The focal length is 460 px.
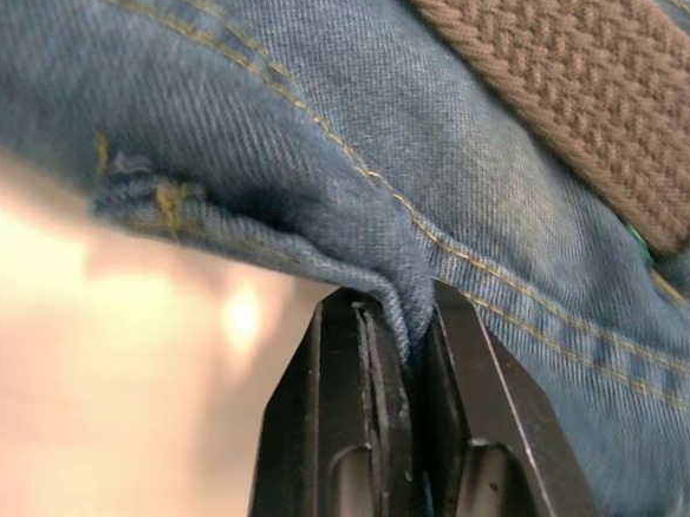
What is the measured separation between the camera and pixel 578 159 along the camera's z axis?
0.114 metres

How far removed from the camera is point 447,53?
0.105 metres

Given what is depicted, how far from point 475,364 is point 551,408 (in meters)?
0.012

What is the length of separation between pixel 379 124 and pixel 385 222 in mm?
33

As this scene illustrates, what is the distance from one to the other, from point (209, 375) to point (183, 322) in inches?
0.45

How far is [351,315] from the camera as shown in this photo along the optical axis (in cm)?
7.0

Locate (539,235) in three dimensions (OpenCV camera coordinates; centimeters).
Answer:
(4.6, -0.5, 10.9)

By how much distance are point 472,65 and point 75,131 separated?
83mm

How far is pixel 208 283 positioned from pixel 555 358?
78 mm

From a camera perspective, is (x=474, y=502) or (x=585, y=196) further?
(x=585, y=196)

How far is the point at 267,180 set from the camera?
0.070 m

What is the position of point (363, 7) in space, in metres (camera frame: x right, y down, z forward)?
(0.004, -0.052, 0.095)

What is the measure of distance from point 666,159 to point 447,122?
0.059 meters

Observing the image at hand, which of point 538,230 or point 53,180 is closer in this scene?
point 53,180

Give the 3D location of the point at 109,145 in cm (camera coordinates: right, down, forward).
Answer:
(-3.5, -1.7, 7.0)

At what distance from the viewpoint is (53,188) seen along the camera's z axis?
7.6 centimetres

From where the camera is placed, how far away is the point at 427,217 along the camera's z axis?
0.102m

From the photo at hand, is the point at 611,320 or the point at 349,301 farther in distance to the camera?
the point at 611,320

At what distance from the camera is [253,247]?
7.3cm

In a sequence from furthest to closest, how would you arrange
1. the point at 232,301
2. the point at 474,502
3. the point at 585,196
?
1. the point at 585,196
2. the point at 232,301
3. the point at 474,502

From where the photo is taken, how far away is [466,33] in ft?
0.342

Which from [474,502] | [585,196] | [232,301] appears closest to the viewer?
[474,502]

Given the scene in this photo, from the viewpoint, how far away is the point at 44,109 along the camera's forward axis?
66 mm
